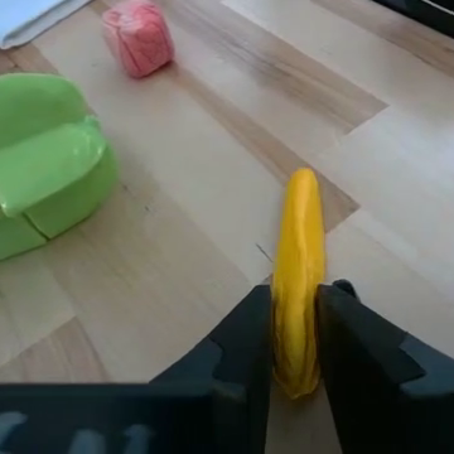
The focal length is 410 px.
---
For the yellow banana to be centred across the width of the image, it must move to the left.
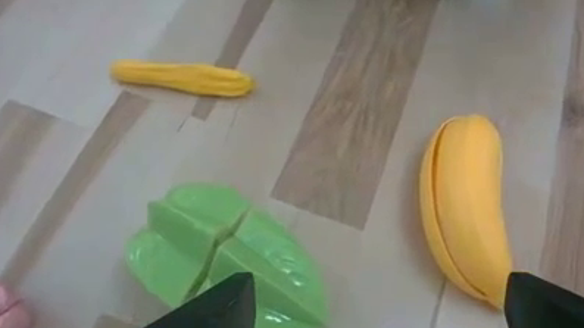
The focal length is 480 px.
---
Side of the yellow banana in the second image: right.
